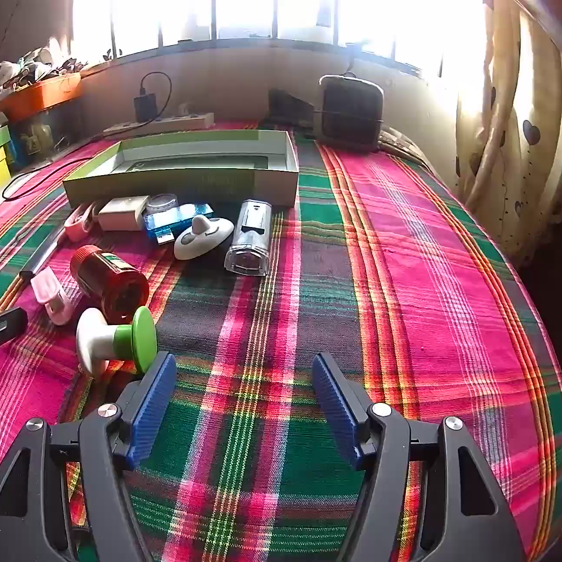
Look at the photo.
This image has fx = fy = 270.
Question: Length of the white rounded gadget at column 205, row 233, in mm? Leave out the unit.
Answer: 40

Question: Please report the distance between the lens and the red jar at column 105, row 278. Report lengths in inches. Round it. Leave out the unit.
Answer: 5

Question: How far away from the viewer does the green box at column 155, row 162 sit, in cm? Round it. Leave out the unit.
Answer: 32

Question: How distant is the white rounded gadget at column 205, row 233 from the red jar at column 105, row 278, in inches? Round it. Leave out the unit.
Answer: 3

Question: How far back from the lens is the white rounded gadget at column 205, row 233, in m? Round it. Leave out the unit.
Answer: 0.16

